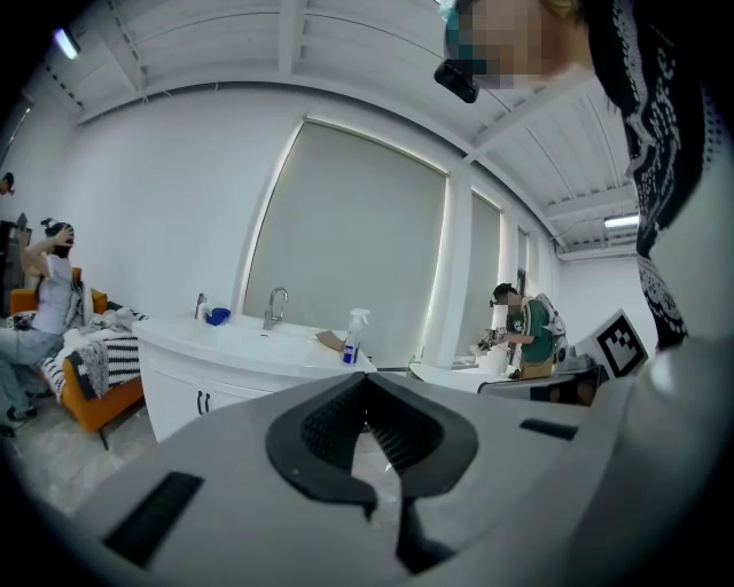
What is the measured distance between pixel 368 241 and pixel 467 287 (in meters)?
1.212

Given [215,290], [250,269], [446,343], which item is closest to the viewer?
[215,290]

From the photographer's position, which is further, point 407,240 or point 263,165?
point 407,240

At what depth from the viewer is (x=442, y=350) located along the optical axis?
1426 millimetres

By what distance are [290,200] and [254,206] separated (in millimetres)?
316

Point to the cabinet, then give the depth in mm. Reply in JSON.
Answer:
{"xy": [219, 361], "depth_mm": 471}

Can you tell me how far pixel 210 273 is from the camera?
0.863 metres

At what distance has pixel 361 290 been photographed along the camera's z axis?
1377 millimetres

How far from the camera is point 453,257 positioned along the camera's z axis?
1.478 meters

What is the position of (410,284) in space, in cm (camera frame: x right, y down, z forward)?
(39.1, -4.5, 152.8)

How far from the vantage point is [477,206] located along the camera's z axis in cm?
184.3

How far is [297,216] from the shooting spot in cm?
120.1

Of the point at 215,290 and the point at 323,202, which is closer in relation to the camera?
the point at 215,290

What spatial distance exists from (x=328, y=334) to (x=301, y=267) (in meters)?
0.536

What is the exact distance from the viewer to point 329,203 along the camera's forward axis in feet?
4.190

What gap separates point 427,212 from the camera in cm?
158.5

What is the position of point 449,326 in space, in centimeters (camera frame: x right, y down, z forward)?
(73.7, 32.6, 144.3)

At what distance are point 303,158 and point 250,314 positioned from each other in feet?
4.314
